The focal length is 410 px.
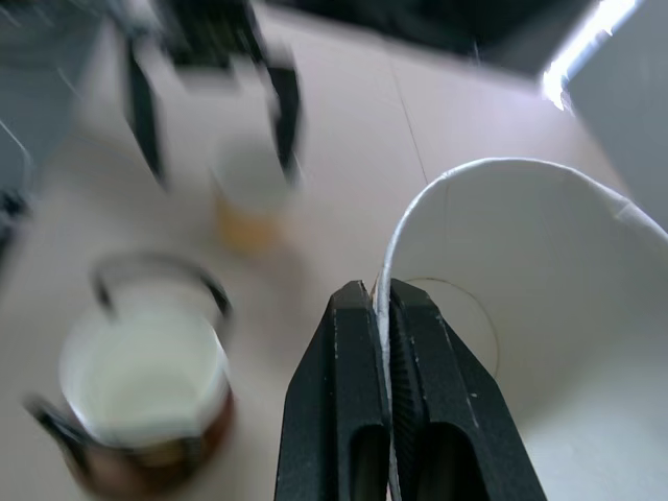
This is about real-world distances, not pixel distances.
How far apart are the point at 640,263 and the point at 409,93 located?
0.591 metres

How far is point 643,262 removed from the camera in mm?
104

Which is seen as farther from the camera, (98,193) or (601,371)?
(98,193)

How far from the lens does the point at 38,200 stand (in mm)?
342

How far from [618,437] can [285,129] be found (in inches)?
8.10

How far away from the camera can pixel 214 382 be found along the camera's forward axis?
9.02 inches

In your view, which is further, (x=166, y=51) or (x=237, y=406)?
(x=237, y=406)

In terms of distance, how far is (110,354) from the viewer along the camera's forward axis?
0.224 m

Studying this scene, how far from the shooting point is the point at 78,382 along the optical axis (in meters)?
0.205

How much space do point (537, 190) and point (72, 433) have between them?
0.706 feet

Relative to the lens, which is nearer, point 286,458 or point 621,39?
point 286,458

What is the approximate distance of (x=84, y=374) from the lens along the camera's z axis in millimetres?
210

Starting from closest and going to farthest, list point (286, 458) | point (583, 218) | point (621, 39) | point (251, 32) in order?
point (286, 458) → point (583, 218) → point (251, 32) → point (621, 39)

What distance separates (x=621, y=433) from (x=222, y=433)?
0.773 ft

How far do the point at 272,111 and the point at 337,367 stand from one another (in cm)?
20.9

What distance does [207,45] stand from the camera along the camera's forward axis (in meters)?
0.230

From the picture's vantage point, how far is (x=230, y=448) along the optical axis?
0.277m

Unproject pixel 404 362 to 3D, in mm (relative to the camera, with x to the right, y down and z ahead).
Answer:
(12, 17, 66)

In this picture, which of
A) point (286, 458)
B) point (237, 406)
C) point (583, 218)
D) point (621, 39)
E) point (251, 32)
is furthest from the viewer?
point (621, 39)

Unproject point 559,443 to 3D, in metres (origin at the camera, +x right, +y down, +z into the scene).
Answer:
(0.069, 0.056, 0.123)

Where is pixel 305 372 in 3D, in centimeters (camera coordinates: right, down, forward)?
(-0.4, 1.9, 6.7)

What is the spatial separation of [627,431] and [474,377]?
8.4 centimetres

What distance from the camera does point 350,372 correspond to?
63mm
